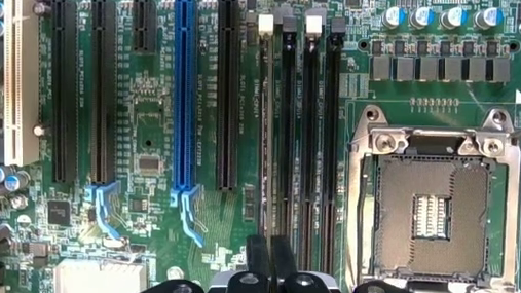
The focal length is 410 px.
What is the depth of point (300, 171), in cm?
19.2
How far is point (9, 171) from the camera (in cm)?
20.2
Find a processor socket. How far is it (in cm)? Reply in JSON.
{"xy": [432, 205], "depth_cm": 18.7}
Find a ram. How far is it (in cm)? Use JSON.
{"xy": [263, 131], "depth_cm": 19.2}
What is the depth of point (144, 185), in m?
0.202
